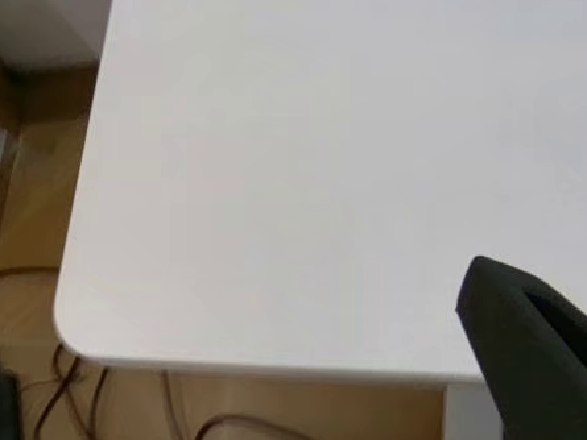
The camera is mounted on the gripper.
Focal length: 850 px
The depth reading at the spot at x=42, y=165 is 1356 mm.
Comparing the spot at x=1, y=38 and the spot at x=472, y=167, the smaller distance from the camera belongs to the spot at x=472, y=167.
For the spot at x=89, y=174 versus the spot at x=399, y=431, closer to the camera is the spot at x=89, y=174.
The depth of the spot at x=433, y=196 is 385 mm.
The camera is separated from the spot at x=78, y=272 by 418 mm.
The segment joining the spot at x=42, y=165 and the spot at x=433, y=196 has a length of 1078 mm.
